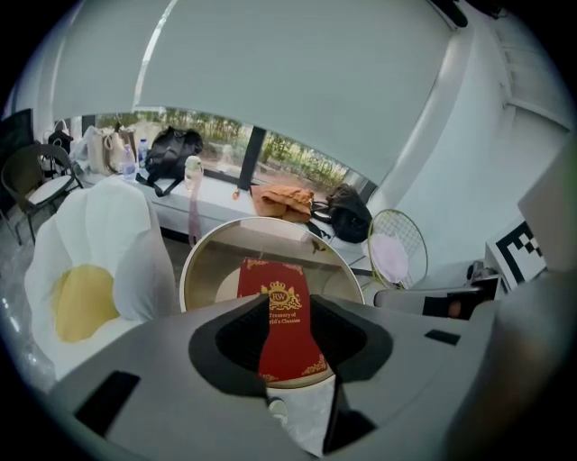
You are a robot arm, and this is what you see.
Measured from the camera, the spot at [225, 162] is 84.2 centimeters away.
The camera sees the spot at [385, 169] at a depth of 78.6 centimeters.
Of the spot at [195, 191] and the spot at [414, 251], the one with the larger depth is the spot at [414, 251].
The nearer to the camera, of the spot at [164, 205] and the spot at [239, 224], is the spot at [239, 224].
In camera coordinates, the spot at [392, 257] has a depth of 63.4 centimeters.
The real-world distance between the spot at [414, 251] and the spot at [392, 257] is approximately 33.5 centimeters.
